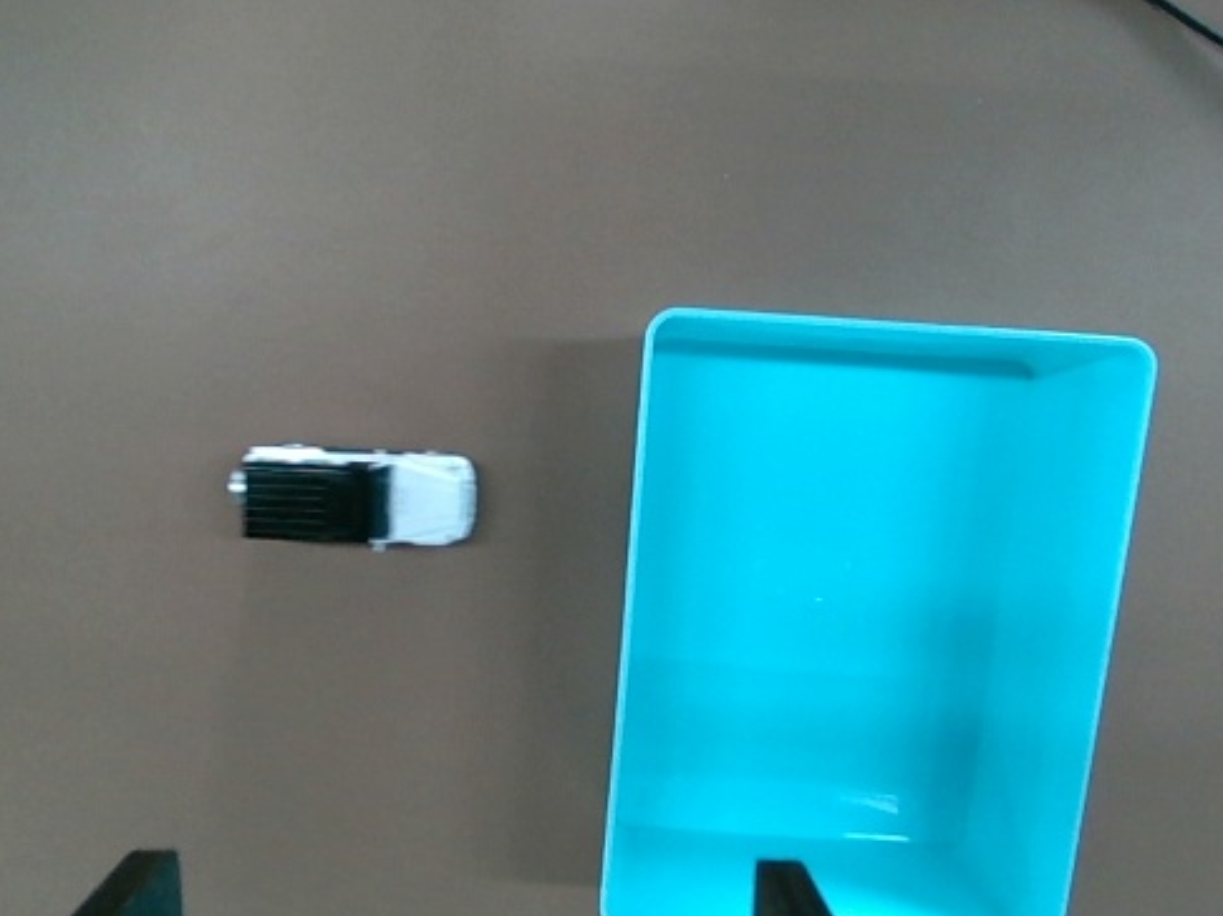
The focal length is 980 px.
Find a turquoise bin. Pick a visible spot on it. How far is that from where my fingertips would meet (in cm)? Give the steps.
Where the fingertips would meet: at (476, 876), depth ≈ 16.4 cm
Turquoise bin: at (878, 523), depth ≈ 56.8 cm
Forward = object depth − fingertip depth = 56.8 − 16.4 = 40.4 cm
Right of the fingertips ≈ 20.8 cm
Down from the fingertips ≈ -5.8 cm
Distance = √(forward² + right² + down²) = √(40.4² + 20.8² + (-5.8)²) = 45.8 cm
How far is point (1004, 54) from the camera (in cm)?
52.3
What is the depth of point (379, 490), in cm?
54.7
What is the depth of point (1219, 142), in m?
0.528
